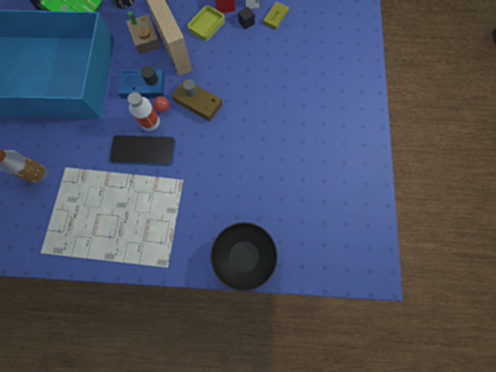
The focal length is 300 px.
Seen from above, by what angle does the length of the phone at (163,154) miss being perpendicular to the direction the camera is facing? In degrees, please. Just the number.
2
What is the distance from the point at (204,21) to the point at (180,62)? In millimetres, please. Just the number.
185
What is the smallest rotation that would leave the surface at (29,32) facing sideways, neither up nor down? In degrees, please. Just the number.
1
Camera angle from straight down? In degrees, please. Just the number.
16
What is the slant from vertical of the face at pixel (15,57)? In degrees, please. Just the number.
90
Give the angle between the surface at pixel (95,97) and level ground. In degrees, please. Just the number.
90
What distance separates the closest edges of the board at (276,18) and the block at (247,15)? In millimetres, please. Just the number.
23
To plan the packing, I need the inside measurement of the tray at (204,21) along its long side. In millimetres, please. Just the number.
87
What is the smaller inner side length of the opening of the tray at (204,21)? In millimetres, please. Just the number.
62
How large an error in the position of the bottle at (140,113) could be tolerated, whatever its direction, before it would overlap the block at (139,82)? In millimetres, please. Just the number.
46
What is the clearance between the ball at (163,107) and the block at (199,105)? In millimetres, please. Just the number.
13
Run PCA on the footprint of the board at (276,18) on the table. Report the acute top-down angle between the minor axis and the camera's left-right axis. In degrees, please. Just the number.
29
